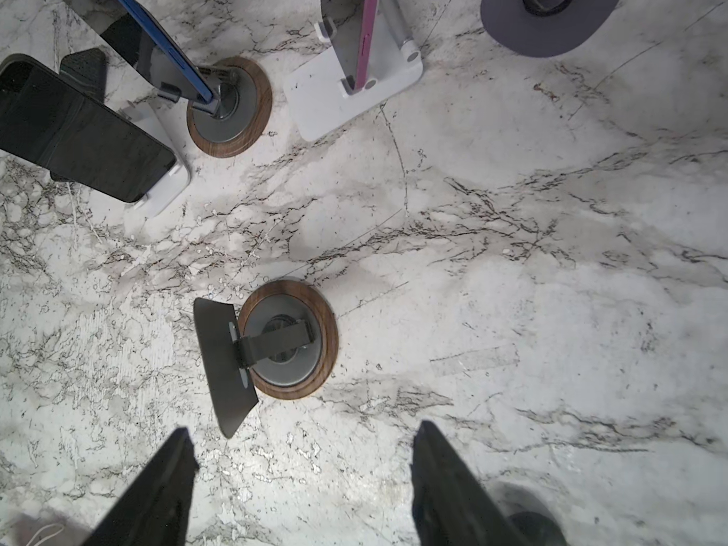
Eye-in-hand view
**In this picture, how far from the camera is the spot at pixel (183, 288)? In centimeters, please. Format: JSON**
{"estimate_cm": 32.8}

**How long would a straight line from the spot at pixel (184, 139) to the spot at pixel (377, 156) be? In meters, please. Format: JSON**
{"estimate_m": 0.200}

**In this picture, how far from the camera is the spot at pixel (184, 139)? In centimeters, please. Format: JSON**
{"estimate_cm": 33.4}

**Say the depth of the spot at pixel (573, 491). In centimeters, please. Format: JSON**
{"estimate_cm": 27.5}

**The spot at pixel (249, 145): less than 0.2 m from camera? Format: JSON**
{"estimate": false}

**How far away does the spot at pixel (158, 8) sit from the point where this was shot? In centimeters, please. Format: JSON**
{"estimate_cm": 34.5}

